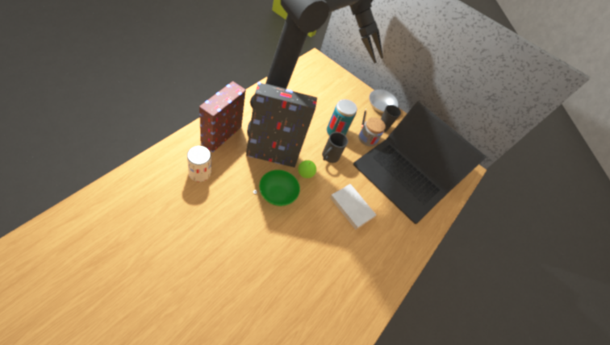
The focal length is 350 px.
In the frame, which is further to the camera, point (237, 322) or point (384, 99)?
point (384, 99)

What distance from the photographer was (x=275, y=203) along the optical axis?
3.907 ft

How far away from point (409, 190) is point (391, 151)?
0.180 meters

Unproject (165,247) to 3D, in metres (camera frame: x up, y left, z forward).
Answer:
(-0.224, 0.415, 1.038)

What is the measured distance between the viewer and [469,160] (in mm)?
1314

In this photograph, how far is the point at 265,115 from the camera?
109.9 cm

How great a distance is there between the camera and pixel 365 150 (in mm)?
1429

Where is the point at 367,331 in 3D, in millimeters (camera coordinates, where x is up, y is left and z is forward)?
(-462, -180, 1041)

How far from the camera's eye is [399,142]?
1.442 metres

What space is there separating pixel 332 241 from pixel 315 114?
1.836ft

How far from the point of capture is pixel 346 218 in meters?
1.231

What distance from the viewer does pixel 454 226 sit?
6.977 feet

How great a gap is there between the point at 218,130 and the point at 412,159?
76.6 centimetres

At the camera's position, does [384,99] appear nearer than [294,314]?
No

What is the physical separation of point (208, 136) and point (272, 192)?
291mm

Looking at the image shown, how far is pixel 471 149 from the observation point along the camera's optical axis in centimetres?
130.2

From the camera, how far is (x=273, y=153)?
49.24 inches

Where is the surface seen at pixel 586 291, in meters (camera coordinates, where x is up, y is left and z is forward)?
(-0.673, -1.588, 2.080)

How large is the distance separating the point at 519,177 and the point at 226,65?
215.8 cm

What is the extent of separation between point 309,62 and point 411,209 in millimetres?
829
